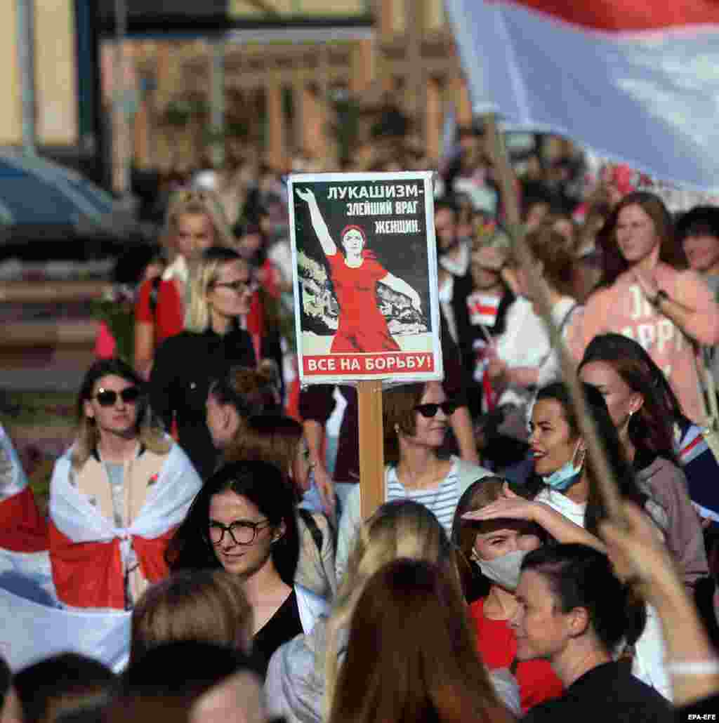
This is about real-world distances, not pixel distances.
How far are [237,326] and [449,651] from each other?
9.09m

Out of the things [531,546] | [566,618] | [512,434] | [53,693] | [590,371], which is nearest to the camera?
[53,693]

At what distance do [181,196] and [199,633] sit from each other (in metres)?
11.6

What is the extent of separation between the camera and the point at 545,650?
345 inches

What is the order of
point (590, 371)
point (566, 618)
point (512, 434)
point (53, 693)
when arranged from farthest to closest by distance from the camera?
point (512, 434) > point (590, 371) > point (566, 618) > point (53, 693)

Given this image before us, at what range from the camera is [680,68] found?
12.7 meters

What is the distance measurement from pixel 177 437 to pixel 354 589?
7.06m

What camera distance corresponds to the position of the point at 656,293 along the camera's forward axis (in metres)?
16.0

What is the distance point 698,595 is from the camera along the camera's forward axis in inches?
502

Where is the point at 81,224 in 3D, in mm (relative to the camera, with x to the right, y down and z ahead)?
(-3641, -1795, 49750)

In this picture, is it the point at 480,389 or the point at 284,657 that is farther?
the point at 480,389

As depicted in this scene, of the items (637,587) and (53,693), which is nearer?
(53,693)

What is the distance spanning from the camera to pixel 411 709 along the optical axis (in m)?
7.87

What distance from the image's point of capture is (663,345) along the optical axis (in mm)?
16047

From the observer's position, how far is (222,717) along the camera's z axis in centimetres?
629

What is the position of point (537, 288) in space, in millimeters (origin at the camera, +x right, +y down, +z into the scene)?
(362, -148, 7742)

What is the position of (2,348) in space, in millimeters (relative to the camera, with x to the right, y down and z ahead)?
(-3537, -129, 37687)

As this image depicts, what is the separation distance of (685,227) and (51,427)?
9331 millimetres

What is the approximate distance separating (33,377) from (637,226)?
18.5 metres

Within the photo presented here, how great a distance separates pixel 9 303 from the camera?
44062 mm

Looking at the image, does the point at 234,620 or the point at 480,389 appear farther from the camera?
the point at 480,389

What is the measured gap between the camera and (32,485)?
73.9ft

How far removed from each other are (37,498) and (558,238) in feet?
12.1
